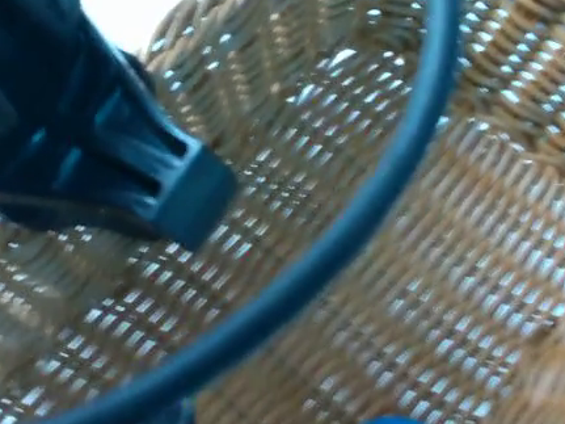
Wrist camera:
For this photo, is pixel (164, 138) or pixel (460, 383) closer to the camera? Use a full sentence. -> Measured from the camera, the closer of pixel (164, 138) and pixel (460, 383) is pixel (164, 138).
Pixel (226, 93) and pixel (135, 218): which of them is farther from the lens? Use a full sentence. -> Between pixel (226, 93) and pixel (135, 218), the object deeper in the scene is pixel (226, 93).
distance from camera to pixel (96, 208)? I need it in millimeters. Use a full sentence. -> Pixel (96, 208) appears at a camera distance of 191 mm.
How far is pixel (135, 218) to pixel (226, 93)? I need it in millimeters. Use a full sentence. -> Pixel (226, 93) lies at a distance from pixel (135, 218) of about 120 mm.
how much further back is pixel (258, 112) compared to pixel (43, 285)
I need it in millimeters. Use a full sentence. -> The extra depth of pixel (258, 112) over pixel (43, 285) is 60 mm.
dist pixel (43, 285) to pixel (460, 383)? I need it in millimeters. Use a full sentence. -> The real-world distance between pixel (43, 285) and pixel (460, 383) is approximately 159 mm.
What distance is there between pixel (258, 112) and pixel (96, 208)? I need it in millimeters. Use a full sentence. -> The vector from pixel (258, 112) to pixel (96, 208) has a length of 145 mm.
